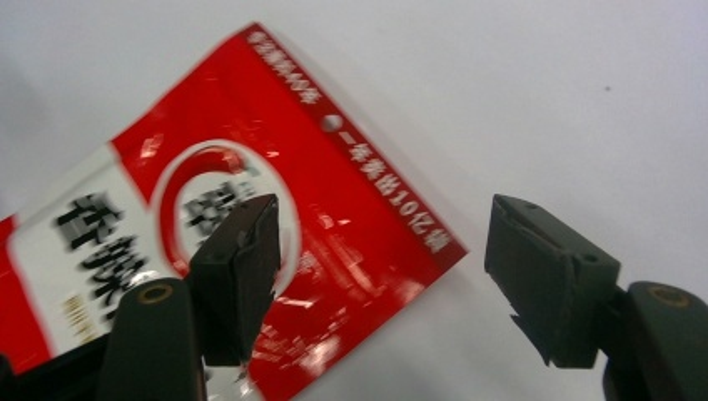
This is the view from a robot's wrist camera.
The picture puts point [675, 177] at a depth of 15.8 centimetres.
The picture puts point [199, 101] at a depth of 18.3 centimetres.
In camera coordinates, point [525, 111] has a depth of 17.3 centimetres.
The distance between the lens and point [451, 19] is 19.1 centimetres.
